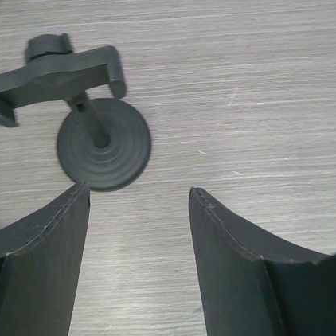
1. How far does the stand at [103, 144] sit from the gripper fingertips?
20.3 cm
